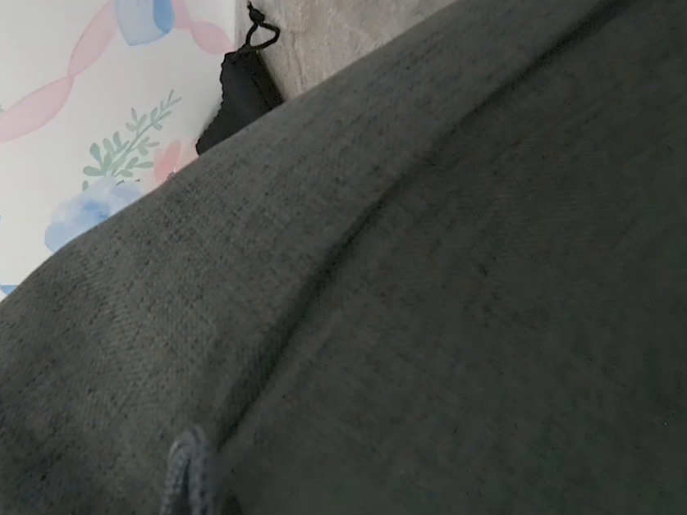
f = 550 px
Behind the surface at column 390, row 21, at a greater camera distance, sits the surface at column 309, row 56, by 93 mm.
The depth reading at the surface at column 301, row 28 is 409 mm.
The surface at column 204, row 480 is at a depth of 83 mm.
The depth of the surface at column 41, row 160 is 447 mm.
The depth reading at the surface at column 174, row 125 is 500 mm.
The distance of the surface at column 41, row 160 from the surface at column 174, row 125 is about 127 mm.
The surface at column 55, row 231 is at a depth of 520 mm.
